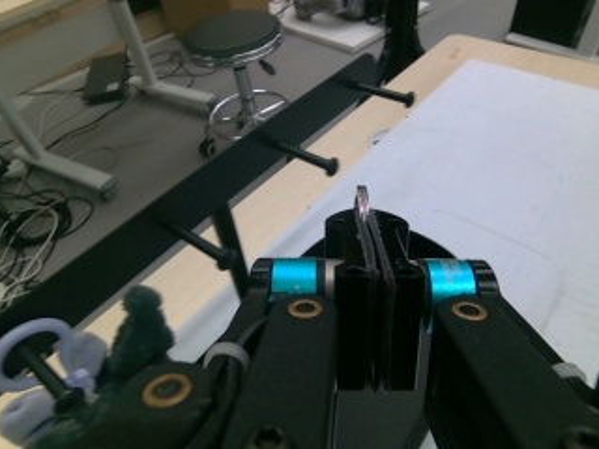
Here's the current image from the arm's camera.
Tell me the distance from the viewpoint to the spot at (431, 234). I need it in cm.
38.6 centimeters
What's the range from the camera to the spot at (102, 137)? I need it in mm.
1754 millimeters
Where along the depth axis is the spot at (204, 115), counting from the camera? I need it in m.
1.798 meters
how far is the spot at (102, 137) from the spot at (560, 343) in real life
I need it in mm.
1841 millimeters
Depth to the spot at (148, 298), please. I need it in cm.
18.4 centimeters
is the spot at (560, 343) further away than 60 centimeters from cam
no
